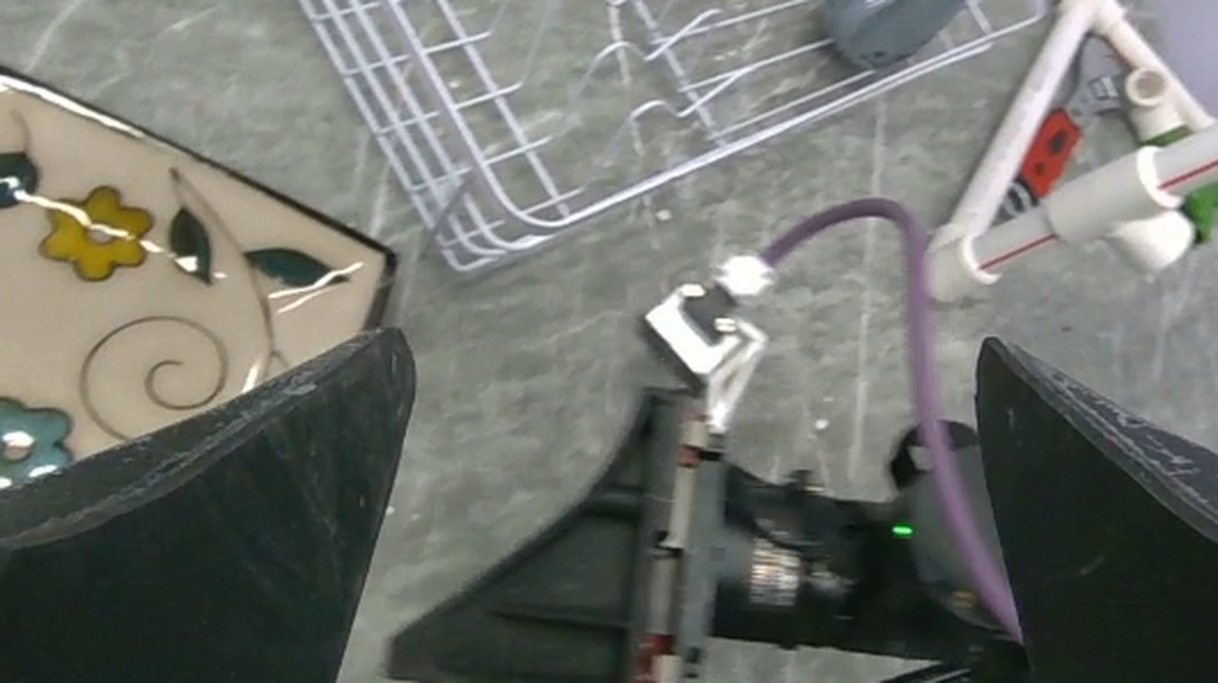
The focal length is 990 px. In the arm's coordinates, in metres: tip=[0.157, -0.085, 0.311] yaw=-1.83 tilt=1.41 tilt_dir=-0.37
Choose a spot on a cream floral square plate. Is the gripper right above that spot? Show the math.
Cream floral square plate: pixel (42, 287)
Where the gripper would land: (275, 592)
Gap right in the picture ≈ -0.102 m
Gap up in the picture ≈ 0.088 m
Picture right, in the arm's axes = (cos(yaw), sin(yaw)) = (cos(-1.83), sin(-1.83)) = (-0.256, -0.967)
Picture up, in the arm's axes = (-sin(yaw), cos(yaw)) = (0.967, -0.256)
Move = gap right · picture right + gap up · picture up = -0.102 · (-0.256, -0.967) + 0.088 · (0.967, -0.256) = (0.111, 0.076) m
New position = tip + move = (0.157, -0.085) + (0.111, 0.076) = (0.268, -0.009) m
Distance to move = √(0.111² + 0.076²) = 0.135 m
Lined up (within 0.02 m)? 0.135 ≥ 0.02, so no
